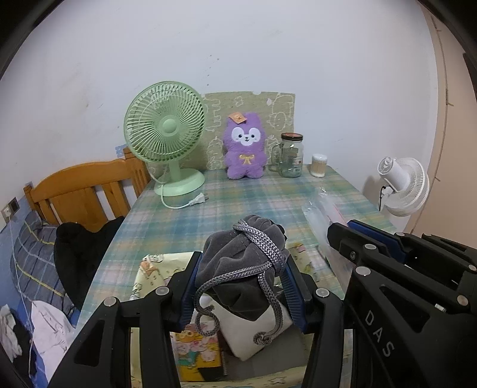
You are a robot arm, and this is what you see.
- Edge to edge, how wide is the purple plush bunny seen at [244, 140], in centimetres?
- It measures about 12 centimetres.
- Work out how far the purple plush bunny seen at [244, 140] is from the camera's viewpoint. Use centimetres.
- About 54 centimetres.
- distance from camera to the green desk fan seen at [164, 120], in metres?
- It's about 0.36 metres away.
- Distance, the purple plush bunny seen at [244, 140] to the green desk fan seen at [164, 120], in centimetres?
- 26 centimetres
